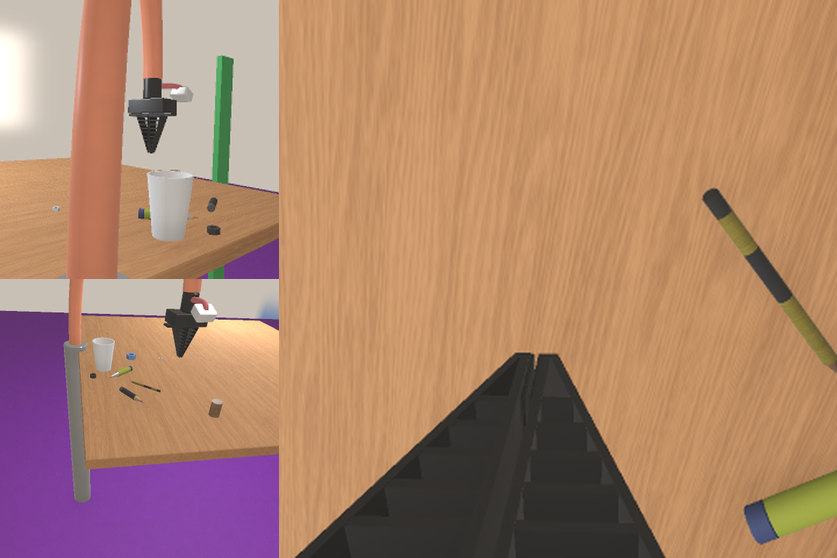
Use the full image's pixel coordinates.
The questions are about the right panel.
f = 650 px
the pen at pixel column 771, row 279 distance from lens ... 26.0cm
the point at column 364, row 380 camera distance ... 30.5cm
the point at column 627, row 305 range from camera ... 27.8cm
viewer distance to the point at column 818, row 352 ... 27.5cm
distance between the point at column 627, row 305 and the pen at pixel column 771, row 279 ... 6.1cm
